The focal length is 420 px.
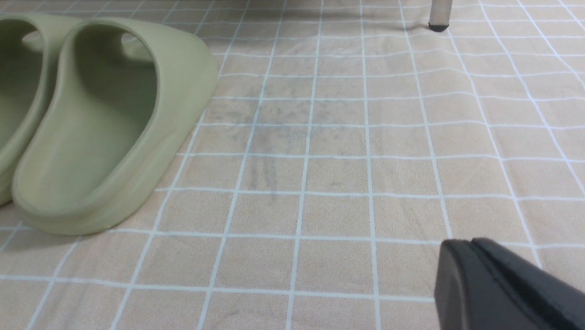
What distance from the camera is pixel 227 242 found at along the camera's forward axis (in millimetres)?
280

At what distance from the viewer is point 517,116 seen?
0.356 metres

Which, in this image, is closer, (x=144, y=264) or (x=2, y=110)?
(x=144, y=264)

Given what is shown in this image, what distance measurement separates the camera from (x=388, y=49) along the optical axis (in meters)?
0.449

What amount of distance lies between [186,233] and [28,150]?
0.131m

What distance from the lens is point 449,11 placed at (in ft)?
1.510

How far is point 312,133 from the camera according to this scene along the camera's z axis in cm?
35.6

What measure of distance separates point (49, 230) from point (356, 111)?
0.252 m

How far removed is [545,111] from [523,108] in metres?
0.017

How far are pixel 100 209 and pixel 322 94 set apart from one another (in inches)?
8.47

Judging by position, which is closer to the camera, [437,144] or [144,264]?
[144,264]

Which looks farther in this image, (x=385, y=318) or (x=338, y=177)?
(x=338, y=177)

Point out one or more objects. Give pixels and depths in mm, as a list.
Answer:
- green slides (98,123): 354 mm

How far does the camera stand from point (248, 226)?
0.947ft

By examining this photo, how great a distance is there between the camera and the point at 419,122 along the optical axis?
357 mm

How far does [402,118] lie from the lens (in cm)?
36.2

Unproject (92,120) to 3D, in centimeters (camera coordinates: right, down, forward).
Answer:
(-16.4, -3.6, 35.4)

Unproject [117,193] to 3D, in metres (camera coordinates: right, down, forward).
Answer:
(-0.117, 0.019, 0.286)
